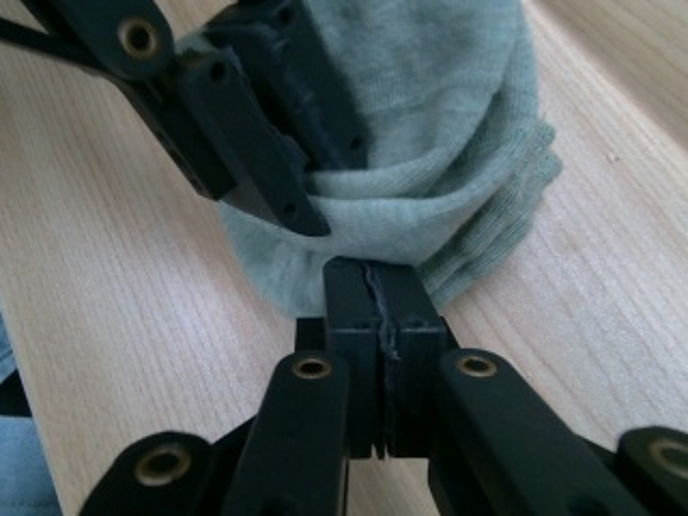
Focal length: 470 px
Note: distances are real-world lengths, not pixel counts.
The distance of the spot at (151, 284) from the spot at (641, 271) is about 4.7 inches.
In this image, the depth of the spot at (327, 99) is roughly 3.1 inches.
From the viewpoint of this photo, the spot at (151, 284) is 4.8 inches away.
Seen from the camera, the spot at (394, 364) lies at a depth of 2.4 inches.
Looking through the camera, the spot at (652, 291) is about 4.3 inches away.
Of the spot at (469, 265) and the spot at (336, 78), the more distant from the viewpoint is the spot at (469, 265).
